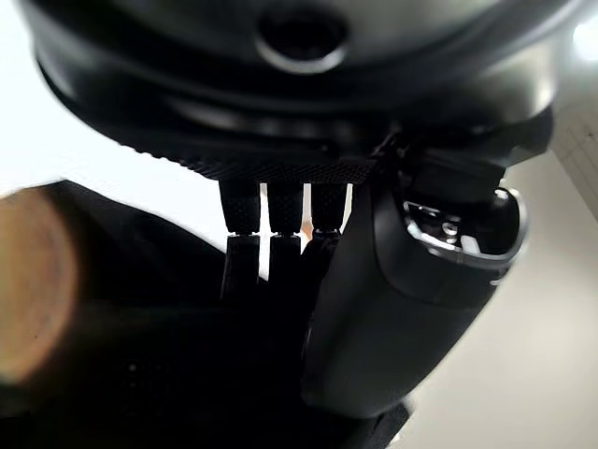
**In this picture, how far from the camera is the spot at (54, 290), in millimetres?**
141 mm

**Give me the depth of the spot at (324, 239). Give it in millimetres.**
136 mm

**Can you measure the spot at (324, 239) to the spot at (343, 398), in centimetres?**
6.6 cm

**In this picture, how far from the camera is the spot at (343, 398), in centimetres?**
9.8 cm

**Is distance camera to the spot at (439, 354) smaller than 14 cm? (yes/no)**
yes

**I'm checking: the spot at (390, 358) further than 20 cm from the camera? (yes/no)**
no

